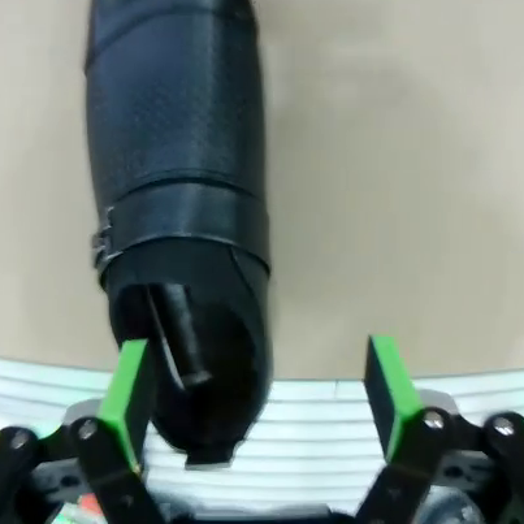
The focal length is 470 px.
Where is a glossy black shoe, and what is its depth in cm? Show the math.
Position in the image: (173, 81)
Edges: (94, 184), (263, 178)
Span in pixels = √((263 - 94)² + (184 - 178)²) = 169 px
True span ≈ 7.4 cm
Distance from the camera = focal length × true span / span in pixels = 470 × 7.4 / 169 = 20.6 cm
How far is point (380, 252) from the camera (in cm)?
26.8
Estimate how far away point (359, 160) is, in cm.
24.9
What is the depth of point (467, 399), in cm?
47.0
